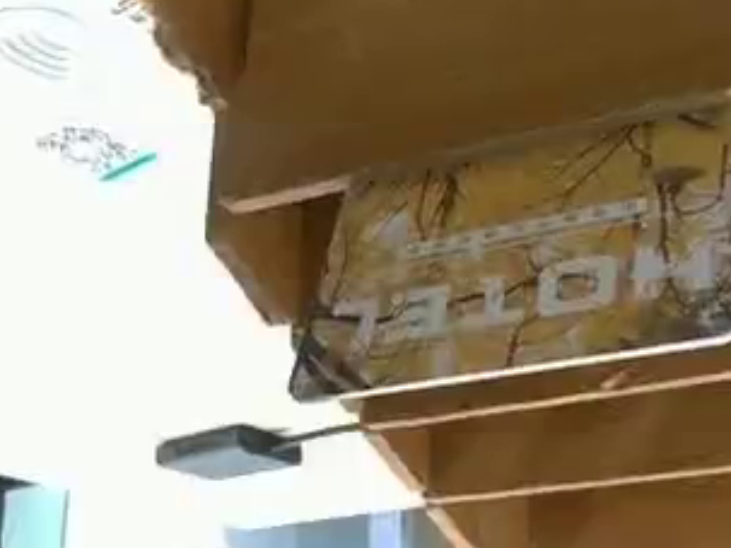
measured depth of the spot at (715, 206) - 11.7 cm
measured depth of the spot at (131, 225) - 28.8 cm
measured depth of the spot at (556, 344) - 11.3 cm
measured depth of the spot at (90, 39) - 20.7 cm
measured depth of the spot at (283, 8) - 16.7 cm
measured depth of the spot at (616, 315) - 11.2 cm
